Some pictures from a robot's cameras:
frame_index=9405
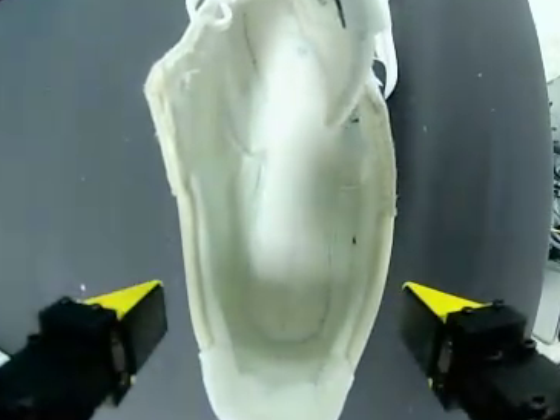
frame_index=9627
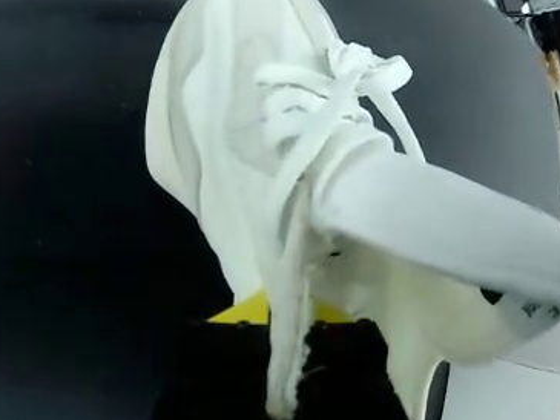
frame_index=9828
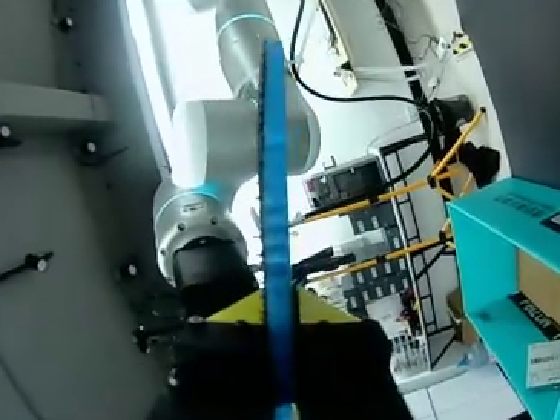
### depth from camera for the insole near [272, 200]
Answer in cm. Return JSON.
{"answer_cm": 8.9}

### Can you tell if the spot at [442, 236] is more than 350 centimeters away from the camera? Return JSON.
{"answer": false}

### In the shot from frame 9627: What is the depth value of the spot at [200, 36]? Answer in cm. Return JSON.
{"answer_cm": 12.0}

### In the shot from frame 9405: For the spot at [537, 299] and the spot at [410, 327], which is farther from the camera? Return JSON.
{"answer": "spot at [537, 299]"}

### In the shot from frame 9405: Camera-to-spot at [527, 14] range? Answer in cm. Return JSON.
{"answer_cm": 17.2}

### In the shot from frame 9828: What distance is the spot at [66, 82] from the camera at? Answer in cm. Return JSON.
{"answer_cm": 262.1}

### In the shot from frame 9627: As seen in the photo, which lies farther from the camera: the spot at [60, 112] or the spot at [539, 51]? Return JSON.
{"answer": "spot at [539, 51]"}

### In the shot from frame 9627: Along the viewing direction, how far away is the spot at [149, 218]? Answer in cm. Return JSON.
{"answer_cm": 15.8}

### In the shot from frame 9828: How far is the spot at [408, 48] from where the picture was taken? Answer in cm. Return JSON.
{"answer_cm": 261.1}

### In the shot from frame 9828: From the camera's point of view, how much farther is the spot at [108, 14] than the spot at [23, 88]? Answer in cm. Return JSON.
{"answer_cm": 95.7}

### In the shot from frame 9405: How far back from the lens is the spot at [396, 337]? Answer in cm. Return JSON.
{"answer_cm": 19.4}

